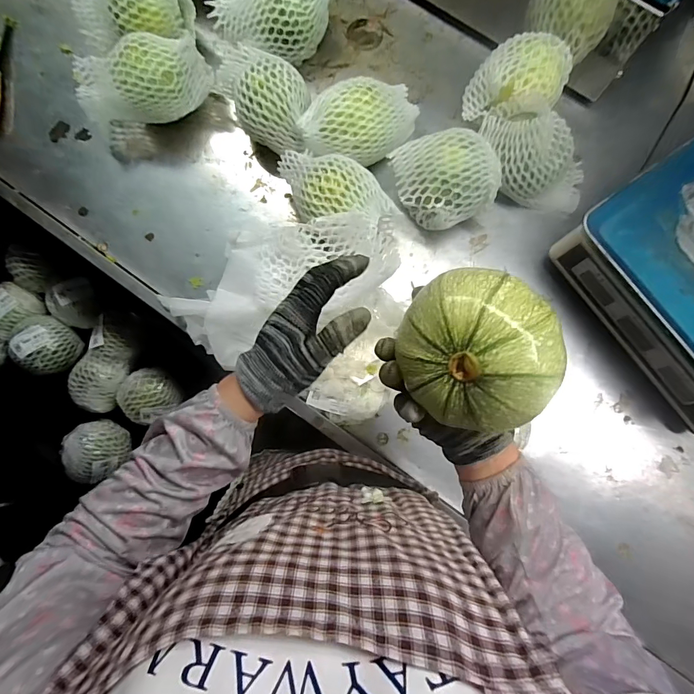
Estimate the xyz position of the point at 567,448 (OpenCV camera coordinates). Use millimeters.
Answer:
(303, 139, 546)

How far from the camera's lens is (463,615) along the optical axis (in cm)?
20.3

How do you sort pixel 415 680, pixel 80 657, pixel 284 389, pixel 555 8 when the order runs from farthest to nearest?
pixel 555 8
pixel 284 389
pixel 80 657
pixel 415 680

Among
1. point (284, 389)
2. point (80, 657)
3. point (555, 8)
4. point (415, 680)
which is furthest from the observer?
point (555, 8)

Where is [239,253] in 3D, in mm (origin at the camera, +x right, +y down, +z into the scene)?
(-143, -124, 527)

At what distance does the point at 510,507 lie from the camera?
0.33m

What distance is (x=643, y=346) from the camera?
20.22 inches

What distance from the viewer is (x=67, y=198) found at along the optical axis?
61.0 centimetres

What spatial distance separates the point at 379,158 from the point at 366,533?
0.50 metres

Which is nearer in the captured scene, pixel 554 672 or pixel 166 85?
pixel 554 672

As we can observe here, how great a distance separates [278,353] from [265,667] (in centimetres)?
18.8

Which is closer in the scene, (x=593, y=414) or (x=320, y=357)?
(x=320, y=357)

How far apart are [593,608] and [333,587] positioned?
0.23m

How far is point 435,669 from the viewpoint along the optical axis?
0.589ft

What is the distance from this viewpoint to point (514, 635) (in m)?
0.20

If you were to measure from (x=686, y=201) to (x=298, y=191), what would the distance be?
48.4 cm

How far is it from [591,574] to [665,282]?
13.68 inches

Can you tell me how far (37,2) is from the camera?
64.9 centimetres

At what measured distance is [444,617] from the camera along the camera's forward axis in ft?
0.66

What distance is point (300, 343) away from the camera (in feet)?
1.00

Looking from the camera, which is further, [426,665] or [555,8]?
[555,8]

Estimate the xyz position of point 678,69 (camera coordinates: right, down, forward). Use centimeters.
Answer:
(51.4, -43.0, 61.6)

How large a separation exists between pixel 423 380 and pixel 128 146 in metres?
0.63
